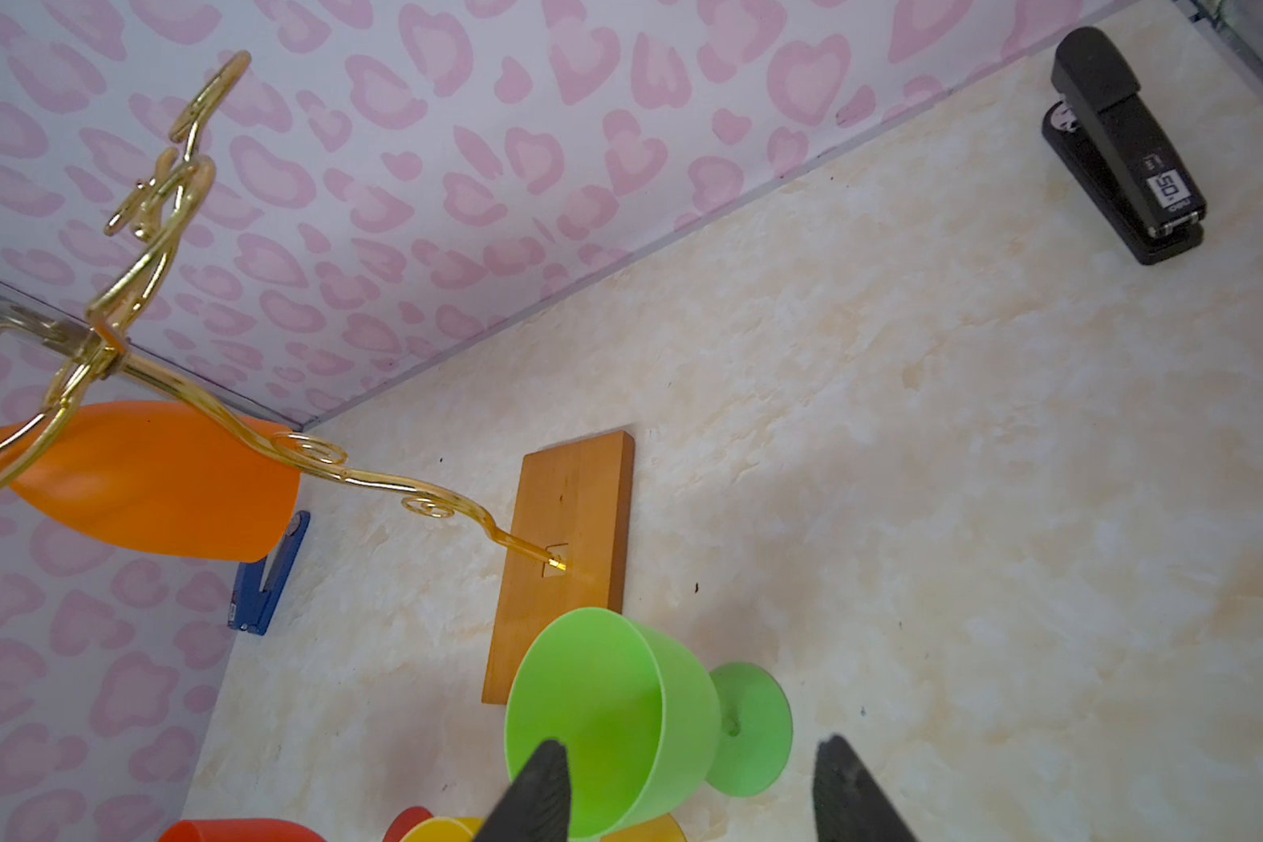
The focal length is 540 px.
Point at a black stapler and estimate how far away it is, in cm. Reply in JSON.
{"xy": [1103, 133], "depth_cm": 34.1}
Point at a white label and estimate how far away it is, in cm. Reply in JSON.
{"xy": [1167, 184], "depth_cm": 31.7}
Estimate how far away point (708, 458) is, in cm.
44.8
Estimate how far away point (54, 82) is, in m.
0.466
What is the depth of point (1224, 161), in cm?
34.2
